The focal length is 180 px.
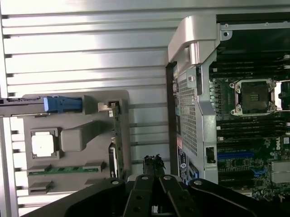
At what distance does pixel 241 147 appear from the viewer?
0.368m

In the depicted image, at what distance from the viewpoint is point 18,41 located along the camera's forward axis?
369mm

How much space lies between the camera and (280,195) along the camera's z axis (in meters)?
0.376

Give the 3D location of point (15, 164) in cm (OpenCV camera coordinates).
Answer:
(-27.2, 11.4, 37.4)

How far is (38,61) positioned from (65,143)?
23.3cm

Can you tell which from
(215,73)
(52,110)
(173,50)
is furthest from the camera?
(215,73)

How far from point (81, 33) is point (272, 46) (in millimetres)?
372

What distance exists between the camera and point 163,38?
1.228 feet

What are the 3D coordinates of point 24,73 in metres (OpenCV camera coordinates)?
(-0.254, -0.078, 0.372)

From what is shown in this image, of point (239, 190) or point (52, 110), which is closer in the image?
point (52, 110)

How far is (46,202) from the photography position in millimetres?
379

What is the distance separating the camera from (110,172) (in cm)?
30.2

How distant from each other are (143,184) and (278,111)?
0.379m

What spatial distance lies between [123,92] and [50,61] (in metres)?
0.168

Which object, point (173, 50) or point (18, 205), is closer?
point (173, 50)

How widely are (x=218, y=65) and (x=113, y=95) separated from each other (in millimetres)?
222

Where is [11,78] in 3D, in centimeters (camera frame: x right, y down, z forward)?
(-28.0, -6.9, 37.1)

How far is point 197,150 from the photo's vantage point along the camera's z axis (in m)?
0.240

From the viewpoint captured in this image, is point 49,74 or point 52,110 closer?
point 52,110

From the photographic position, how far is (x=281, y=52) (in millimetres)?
360

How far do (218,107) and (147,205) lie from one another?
328 mm

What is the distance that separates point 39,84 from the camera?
0.373 metres

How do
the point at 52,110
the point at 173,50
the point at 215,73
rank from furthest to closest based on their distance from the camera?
the point at 215,73
the point at 173,50
the point at 52,110
